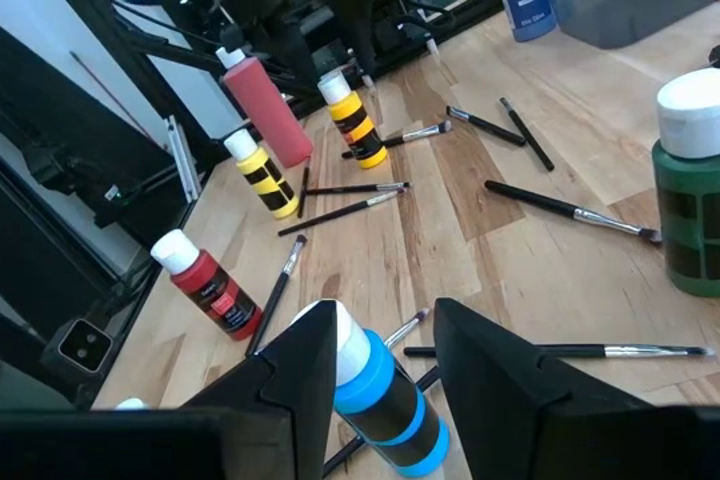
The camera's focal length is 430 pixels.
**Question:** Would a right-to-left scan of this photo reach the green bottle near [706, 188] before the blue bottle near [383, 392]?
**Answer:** Yes.

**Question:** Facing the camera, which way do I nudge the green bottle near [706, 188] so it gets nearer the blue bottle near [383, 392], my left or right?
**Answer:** Right.

